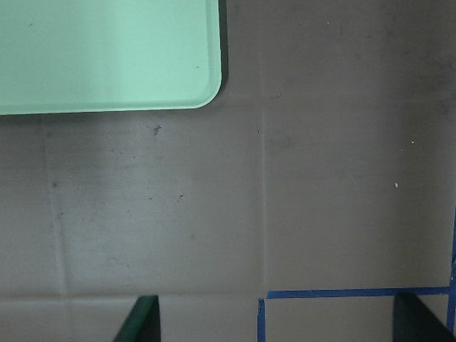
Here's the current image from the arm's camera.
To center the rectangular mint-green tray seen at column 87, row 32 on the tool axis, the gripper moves 187 millimetres left and 174 millimetres up.
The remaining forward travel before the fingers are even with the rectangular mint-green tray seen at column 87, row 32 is 274 millimetres.
